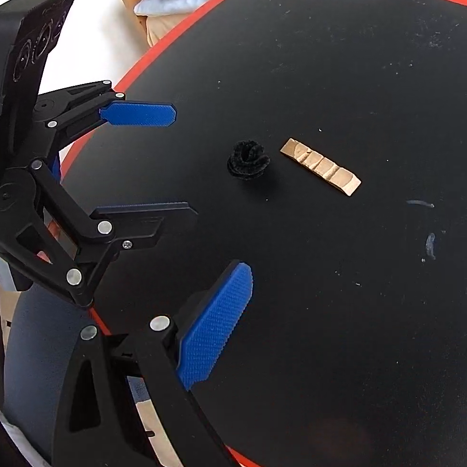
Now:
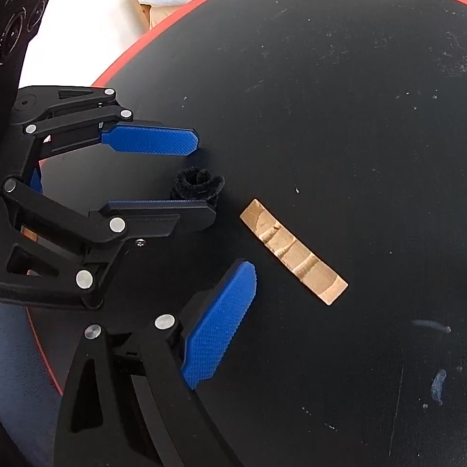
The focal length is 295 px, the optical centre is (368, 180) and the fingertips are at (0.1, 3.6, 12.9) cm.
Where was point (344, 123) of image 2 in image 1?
[349, 87]
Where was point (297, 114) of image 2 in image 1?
[314, 84]
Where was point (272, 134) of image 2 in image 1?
[297, 98]
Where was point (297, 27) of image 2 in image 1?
[302, 23]
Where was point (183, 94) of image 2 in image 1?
[217, 79]
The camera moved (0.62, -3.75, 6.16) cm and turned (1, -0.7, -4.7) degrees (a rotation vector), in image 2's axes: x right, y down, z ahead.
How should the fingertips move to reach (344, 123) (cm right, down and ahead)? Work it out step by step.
Same point in image 1: (349, 87)
Lens distortion: too large to triangulate
Depth: about 15.8 cm
Right of the camera = (x - centre x) * depth / focal length = (344 - 368) * 15.8 / 295 = -1.3 cm
Down from the camera = (y - centre y) * depth / focal length = (123 - 180) * 15.8 / 295 = -3.1 cm
From the fingertips = (right, down, depth) - fingertips = (-1.3, -3.1, 15.8) - (0.1, 3.6, 12.9) = (-1.4, -6.7, 2.9) cm
Would the fingertips close on that exact spot? no
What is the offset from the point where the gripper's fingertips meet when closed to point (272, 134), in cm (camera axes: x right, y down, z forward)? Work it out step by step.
Same point in image 1: (297, 98)
Lens distortion: small
With the camera's turn undone = (297, 98) rotated by (-1, 0.7, 4.7) degrees = (308, 98)
Parallax in x = 308 - 272 = 36 px
Pixels from centre = 308 - 368 = -60 px
Depth = (focal length * move right - pixels from centre * move ahead) / parallax = (295 * 0.62 - (-60) * 6.16) / 36 = (182.9 - (-369.6)) / 36 = 552.5 / 36 = 15.3 cm
Right of the camera: about -5.3 cm
Down from the camera: about -2.5 cm
From the fingertips = (right, down, depth) - fingertips = (-5.3, -2.5, 15.3) - (0.1, 3.6, 12.9) = (-5.4, -6.1, 2.4) cm
Would the fingertips close on that exact spot? no
